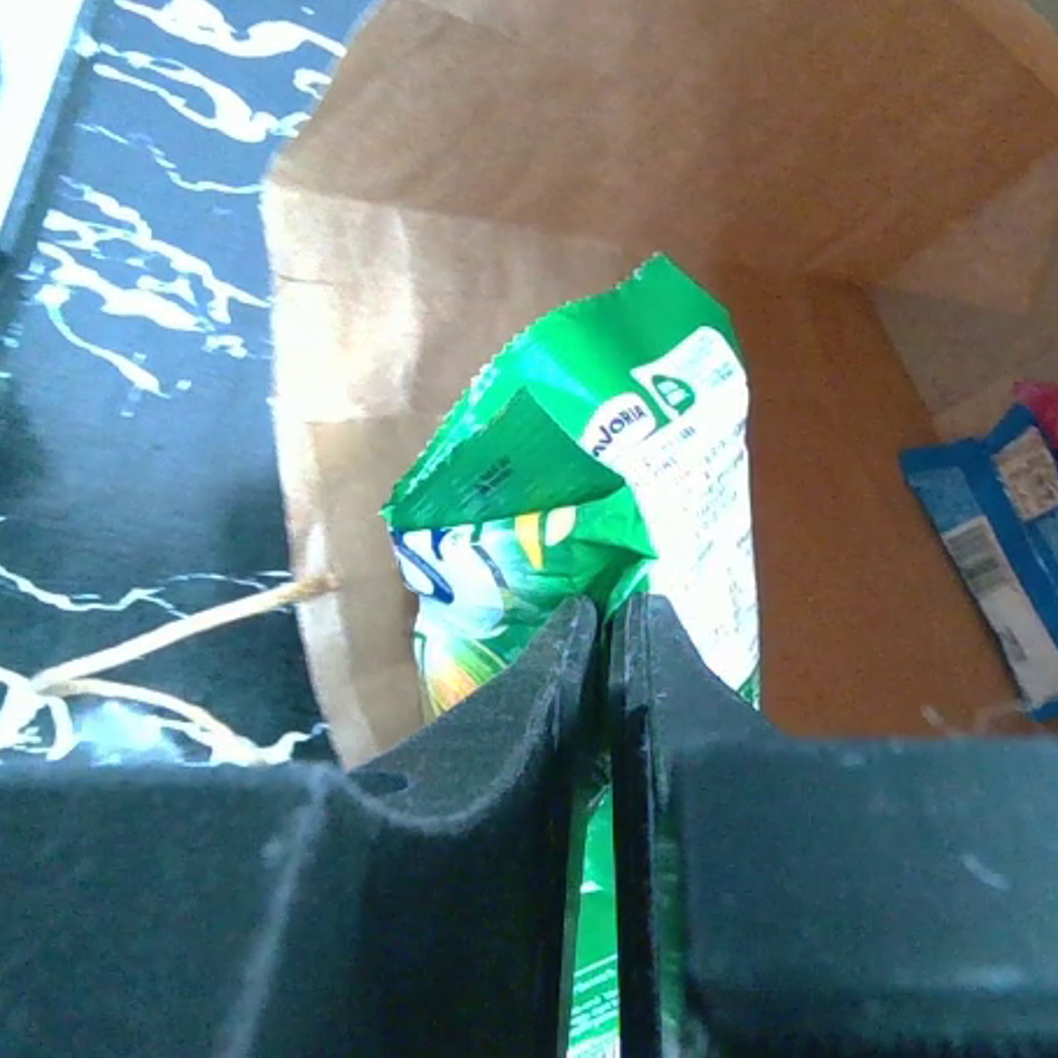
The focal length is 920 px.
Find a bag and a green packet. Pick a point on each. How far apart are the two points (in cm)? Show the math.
Bag: pixel (942, 196), depth: about 37.9 cm
Green packet: pixel (583, 474), depth: about 13.9 cm
Offset across the image: about 17.8 cm
Depth offset = 37.9 - 13.9 = 24.0 cm
Distance = sqrt(offset across the image^2 + depth offset^2) = sqrt(17.8^2 + 24.0^2) = 29.9 cm
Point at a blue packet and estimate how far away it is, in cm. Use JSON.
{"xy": [1040, 574], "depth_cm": 38.5}
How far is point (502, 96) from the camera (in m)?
0.218
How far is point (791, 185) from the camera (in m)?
0.328
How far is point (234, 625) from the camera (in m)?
0.253
